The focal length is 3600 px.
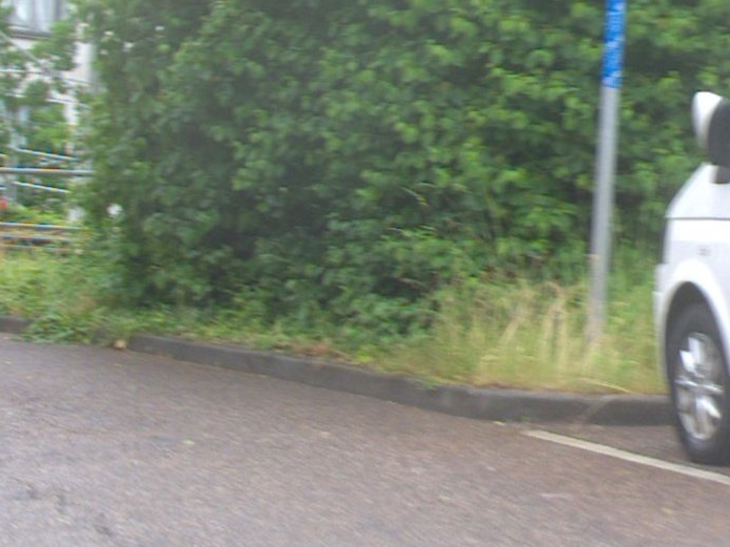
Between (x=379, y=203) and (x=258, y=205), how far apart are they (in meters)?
1.82

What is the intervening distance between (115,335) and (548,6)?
5253mm

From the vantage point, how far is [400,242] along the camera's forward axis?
19.1 metres

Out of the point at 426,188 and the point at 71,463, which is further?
the point at 426,188

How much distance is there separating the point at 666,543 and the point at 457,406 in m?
4.87

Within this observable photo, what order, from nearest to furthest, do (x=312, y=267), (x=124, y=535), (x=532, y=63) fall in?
(x=124, y=535)
(x=532, y=63)
(x=312, y=267)

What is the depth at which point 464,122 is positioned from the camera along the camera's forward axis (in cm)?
1825

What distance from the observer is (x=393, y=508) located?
14.0 meters

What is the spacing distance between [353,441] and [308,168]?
12.8ft

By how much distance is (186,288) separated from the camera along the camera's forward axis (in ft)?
73.1

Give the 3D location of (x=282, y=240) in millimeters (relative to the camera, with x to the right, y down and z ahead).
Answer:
(-503, -199, 21812)

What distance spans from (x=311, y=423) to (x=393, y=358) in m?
1.60

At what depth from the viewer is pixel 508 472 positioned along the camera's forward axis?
15043 mm

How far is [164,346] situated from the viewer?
21388 mm

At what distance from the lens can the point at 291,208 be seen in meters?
21.7

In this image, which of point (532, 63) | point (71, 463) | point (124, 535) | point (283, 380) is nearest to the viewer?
point (124, 535)

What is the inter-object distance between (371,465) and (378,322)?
18.4 ft

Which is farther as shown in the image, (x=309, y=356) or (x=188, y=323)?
(x=188, y=323)

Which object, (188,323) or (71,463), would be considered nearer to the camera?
(71,463)

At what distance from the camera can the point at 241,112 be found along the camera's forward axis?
20942 millimetres

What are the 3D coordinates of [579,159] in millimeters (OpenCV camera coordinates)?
(1076, -572, 18014)

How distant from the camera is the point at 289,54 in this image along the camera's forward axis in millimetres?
20264

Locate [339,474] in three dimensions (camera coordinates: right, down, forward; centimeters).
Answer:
(-11, 83, 1515)
